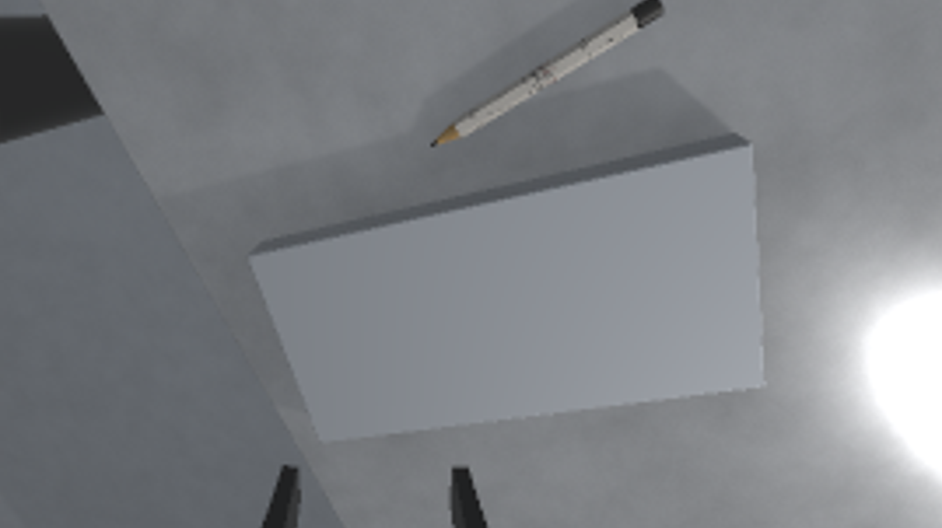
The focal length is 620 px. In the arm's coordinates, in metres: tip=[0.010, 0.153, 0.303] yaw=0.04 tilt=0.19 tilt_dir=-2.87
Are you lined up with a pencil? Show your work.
Pencil: pixel (555, 68)
Going straight down, the gripper lands at: (460, 174)
Offset right in the image: about 0.042 m
Offset up in the image: about 0.056 m
Image right, in the arm's axes = (cos(yaw), sin(yaw)) = (cos(0.04), sin(0.04)) = (0.999, 0.040)
Image up, in the arm's axes = (-sin(yaw), cos(yaw)) = (-0.040, 0.999)
Move = offset right * image right + offset up * image up = 0.042 * (0.999, 0.040) + 0.056 * (-0.040, 0.999) = (0.040, 0.058) m
New position = tip + move = (0.010, 0.153) + (0.040, 0.058) = (0.050, 0.211) m
Distance to move = sqrt(0.040^2 + 0.058^2) = 0.070 m
Lined up (within 0.02 m)? 0.070 >= 0.02, so no
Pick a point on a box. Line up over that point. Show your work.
Box: pixel (527, 295)
Going straight down, the gripper lands at: (460, 174)
Offset right in the image: about 0.041 m
Offset up in the image: about -0.057 m
Image right, in the arm's axes = (cos(yaw), sin(yaw)) = (cos(0.04), sin(0.04)) = (0.999, 0.040)
Image up, in the arm's axes = (-sin(yaw), cos(yaw)) = (-0.040, 0.999)
Move = offset right * image right + offset up * image up = 0.041 * (0.999, 0.040) + (-0.057) * (-0.040, 0.999) = (0.043, -0.055) m
New position = tip + move = (0.010, 0.153) + (0.043, -0.055) = (0.053, 0.098) m
Distance to move = sqrt(0.043^2 + (-0.055)^2) = 0.070 m
Lined up before the move (within 0.02 m)? 0.070 >= 0.02, so no
